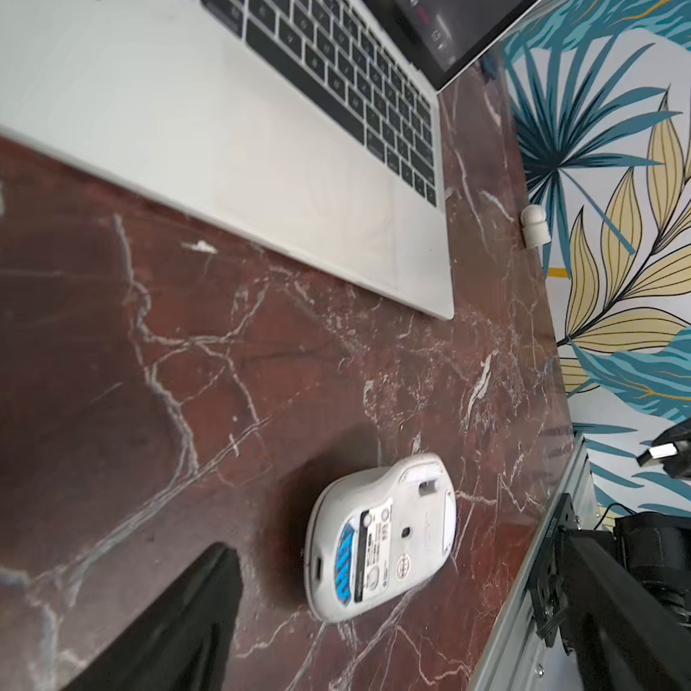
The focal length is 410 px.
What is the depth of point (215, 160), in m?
0.177
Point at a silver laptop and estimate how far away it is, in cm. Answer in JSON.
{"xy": [238, 90], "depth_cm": 19.4}
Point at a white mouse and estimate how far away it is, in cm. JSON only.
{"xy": [383, 523], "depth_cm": 19.7}
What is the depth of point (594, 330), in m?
0.740
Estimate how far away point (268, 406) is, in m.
0.189
